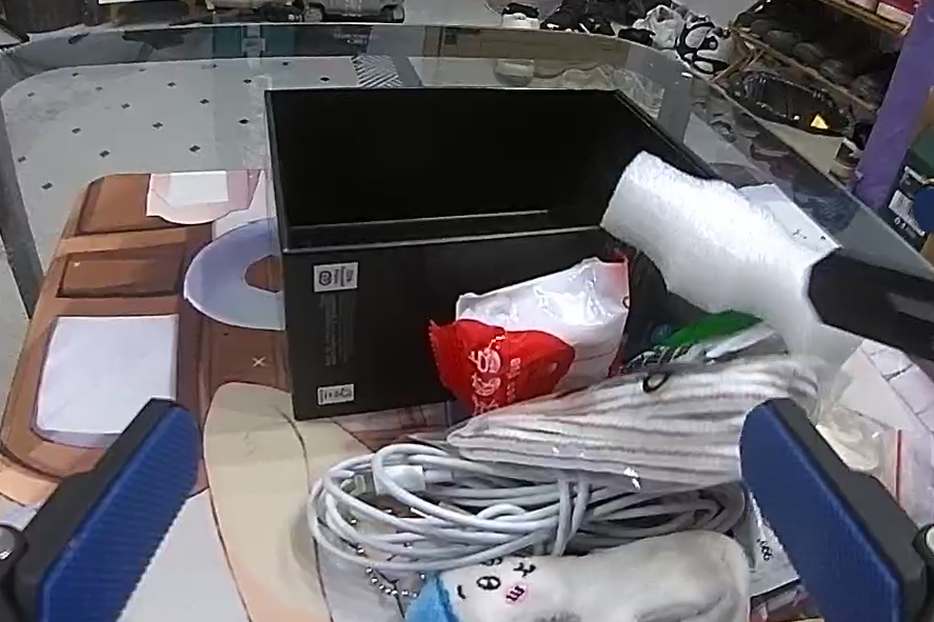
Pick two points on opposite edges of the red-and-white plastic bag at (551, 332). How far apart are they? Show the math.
Real span ≈ 6.0 cm
Edges: (437, 366), (627, 311)
Apparent span = √((627 − 437)² + (366 − 311)²) = 198 px
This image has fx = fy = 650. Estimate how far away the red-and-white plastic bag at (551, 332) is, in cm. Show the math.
Distance = focal length × real span / apparent span = 650 × 6.0 / 198 = 19.7 cm
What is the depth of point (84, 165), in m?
0.374
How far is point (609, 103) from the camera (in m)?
0.324
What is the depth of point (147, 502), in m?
0.084
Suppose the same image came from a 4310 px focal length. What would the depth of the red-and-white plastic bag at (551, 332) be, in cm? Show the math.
Distance = focal length × real span / apparent span = 4310 × 6.0 / 198 = 130.6 cm
